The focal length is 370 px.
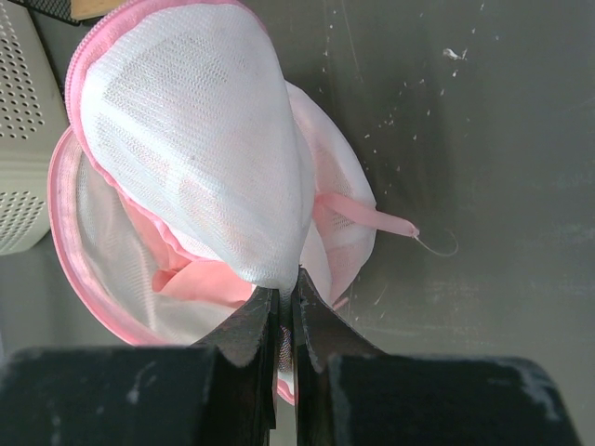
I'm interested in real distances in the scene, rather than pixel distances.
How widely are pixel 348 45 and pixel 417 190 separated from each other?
0.11 meters

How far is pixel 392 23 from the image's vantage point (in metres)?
0.22

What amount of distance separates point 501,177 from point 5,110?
1.513 feet

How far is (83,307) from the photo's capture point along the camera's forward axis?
18.37 inches

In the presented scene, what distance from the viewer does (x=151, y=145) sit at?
10.2cm

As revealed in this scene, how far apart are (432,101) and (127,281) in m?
0.22

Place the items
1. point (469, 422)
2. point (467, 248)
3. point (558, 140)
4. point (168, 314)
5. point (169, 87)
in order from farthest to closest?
1. point (168, 314)
2. point (467, 248)
3. point (558, 140)
4. point (169, 87)
5. point (469, 422)

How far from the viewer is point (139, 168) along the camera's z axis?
109 millimetres

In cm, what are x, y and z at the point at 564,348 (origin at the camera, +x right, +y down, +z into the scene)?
(14.0, 6.4, 18.8)

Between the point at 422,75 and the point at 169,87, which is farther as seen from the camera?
the point at 422,75

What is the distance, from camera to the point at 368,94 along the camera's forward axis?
234 millimetres

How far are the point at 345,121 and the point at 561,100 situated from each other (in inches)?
4.70

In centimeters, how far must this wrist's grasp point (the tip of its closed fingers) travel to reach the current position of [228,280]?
9.4

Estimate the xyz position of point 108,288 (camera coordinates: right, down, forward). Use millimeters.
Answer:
(-118, 39, 225)

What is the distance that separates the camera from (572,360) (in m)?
0.19

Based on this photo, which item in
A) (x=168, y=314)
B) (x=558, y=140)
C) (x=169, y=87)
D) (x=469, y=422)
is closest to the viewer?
(x=469, y=422)

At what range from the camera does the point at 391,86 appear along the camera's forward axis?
0.23m

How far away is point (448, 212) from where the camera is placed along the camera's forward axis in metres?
0.21

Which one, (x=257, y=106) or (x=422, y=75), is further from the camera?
(x=422, y=75)

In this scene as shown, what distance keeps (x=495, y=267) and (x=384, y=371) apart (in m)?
0.20

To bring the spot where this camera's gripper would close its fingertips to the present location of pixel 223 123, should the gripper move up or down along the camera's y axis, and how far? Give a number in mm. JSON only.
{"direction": "up", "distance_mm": 50}

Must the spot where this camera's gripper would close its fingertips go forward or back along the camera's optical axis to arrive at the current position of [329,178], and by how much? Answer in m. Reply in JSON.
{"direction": "forward", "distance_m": 0.063}

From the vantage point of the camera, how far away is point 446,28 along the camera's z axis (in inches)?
8.08

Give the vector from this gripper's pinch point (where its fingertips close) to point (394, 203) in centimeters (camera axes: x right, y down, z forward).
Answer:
(6.5, -3.5, 8.2)

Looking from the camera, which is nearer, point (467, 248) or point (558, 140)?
point (558, 140)

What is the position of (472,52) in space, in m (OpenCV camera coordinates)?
(0.097, -0.096, 0.199)

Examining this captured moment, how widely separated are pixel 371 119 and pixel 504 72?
0.08m
